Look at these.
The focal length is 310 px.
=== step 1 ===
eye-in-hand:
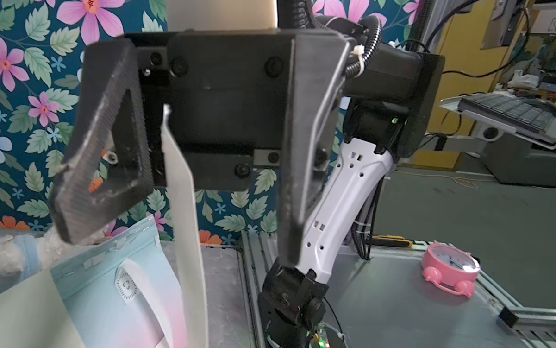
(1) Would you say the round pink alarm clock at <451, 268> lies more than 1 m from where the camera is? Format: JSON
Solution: {"value": false}
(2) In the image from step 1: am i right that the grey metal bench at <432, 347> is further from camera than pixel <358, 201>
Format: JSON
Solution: {"value": true}
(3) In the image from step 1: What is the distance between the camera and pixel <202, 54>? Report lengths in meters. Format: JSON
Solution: {"value_m": 0.135}
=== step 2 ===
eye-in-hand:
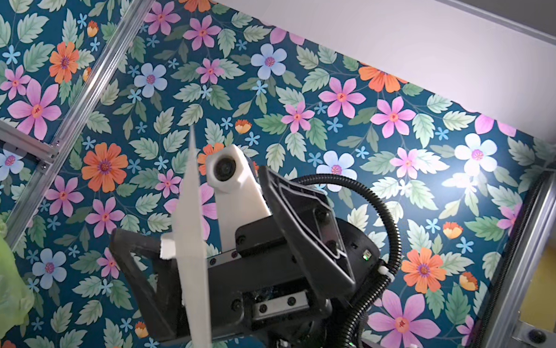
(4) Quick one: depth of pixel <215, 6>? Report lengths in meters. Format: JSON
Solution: {"value_m": 0.836}
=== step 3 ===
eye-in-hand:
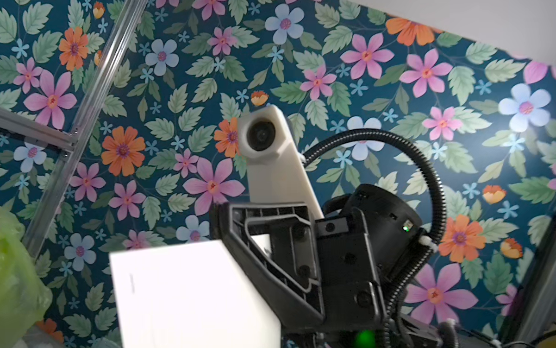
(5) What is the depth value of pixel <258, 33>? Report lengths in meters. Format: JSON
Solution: {"value_m": 0.770}
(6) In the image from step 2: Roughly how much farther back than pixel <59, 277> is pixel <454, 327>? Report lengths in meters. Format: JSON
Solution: {"value_m": 0.098}
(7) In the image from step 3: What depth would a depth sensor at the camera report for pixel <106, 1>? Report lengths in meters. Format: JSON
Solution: {"value_m": 0.662}
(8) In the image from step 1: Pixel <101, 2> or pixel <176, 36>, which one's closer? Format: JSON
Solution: {"value": "pixel <176, 36>"}
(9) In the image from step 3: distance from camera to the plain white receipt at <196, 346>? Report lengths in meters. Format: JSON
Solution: {"value_m": 0.093}
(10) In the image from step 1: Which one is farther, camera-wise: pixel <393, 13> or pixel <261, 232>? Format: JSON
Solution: {"value": "pixel <261, 232>"}
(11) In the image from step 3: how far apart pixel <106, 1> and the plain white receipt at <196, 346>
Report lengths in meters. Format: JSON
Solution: {"value_m": 0.795}
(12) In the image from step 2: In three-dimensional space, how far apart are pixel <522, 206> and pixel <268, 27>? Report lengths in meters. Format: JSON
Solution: {"value_m": 0.700}
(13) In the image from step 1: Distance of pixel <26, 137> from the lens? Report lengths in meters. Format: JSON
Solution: {"value_m": 0.615}
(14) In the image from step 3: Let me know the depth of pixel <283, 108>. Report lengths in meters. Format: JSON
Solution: {"value_m": 0.752}
